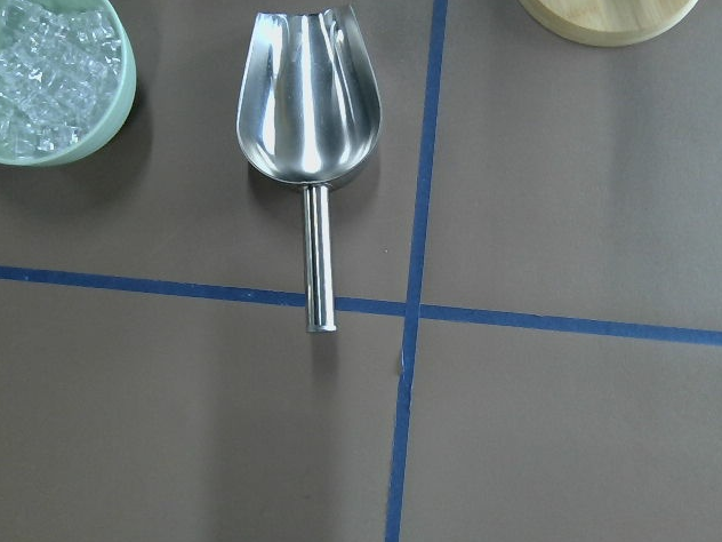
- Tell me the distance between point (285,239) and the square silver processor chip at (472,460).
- I don't see any square silver processor chip in this image.
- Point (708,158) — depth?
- Approximately 37.8 centimetres.
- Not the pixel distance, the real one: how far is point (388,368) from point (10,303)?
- Approximately 28.6 centimetres.
